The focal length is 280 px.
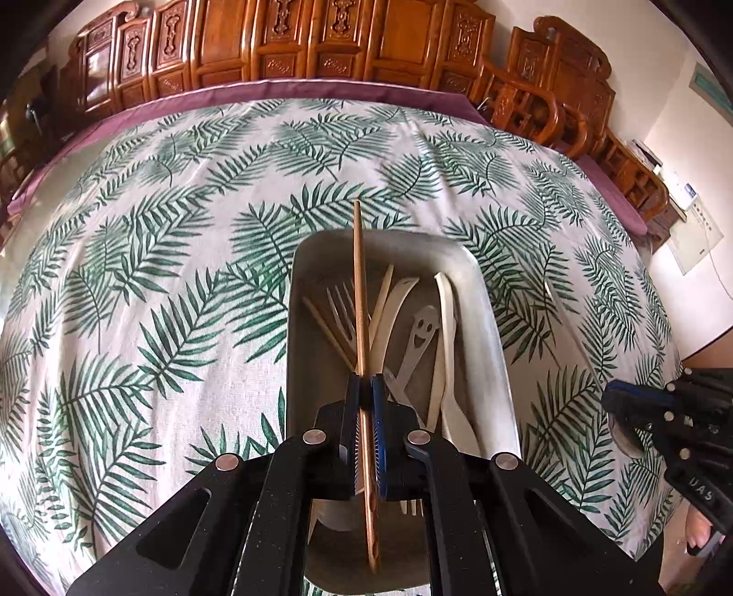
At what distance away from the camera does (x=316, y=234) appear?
0.557 feet

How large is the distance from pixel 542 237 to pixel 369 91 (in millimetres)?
792

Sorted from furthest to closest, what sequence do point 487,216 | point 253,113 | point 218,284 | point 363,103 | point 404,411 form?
point 363,103 → point 253,113 → point 487,216 → point 218,284 → point 404,411

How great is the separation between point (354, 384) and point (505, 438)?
0.316 ft

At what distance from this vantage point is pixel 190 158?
282 millimetres

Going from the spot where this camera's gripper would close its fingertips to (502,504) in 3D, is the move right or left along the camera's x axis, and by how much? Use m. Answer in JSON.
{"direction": "right", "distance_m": 0.035}

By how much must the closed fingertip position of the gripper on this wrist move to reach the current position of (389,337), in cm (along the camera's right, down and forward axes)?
(1.5, -1.8, 5.1)

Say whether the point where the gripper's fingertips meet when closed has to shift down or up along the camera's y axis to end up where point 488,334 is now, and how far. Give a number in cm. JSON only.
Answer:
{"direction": "up", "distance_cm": 2.1}

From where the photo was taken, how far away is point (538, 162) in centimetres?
43.0

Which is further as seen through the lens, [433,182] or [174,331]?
[433,182]

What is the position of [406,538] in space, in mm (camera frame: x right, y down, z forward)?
(26, 144, 135)

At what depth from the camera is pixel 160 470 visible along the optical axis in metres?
0.131

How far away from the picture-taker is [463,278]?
192 mm

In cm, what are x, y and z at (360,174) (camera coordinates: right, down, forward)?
(-0.7, -15.7, 29.5)

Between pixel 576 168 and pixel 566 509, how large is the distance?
0.772 meters

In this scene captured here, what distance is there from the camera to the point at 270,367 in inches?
7.13

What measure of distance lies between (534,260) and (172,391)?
366mm

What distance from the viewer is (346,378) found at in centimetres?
18.4

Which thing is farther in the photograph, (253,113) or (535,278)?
(253,113)

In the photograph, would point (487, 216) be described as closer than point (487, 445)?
No

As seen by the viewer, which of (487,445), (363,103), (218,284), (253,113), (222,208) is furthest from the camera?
(363,103)

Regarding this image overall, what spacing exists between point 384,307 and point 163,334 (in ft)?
0.559

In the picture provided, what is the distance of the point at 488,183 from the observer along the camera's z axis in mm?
336

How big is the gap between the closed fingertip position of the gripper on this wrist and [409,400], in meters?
0.057

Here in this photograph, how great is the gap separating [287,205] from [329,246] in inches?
4.35

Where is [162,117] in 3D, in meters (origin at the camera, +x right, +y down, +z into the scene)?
(-0.404, -0.387, 0.345)

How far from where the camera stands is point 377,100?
0.685m
